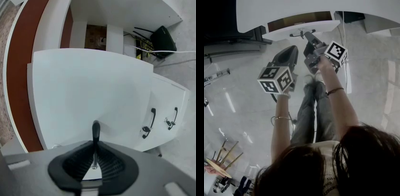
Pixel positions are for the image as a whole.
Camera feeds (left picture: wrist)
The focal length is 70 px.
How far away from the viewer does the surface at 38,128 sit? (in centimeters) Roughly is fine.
16 centimeters from the camera.
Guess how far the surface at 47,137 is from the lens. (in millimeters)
Approximately 99 millimeters.
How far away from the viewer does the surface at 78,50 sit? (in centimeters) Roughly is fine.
Maybe 10 centimeters.
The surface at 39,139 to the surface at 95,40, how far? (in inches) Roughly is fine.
It comes to 35 inches.
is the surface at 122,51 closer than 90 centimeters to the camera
Yes
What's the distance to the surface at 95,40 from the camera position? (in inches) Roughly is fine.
Looks like 26 inches.
